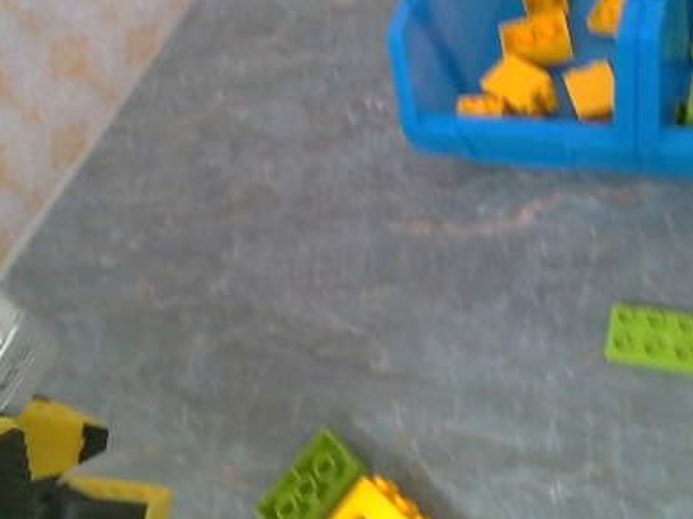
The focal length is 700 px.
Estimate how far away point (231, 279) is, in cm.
53.9
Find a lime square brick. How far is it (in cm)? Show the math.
Location: (324, 471)
Opposite edges: (287, 473), (331, 511)
Apparent size = sqrt((331 - 287)^2 + (511 - 473)^2) = 58 px
Physical size: about 3.6 cm
Distance = focal length * physical size / apparent size = 700 * 3.6 / 58 = 43.4 cm
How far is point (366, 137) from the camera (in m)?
0.56
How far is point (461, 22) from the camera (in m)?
0.51
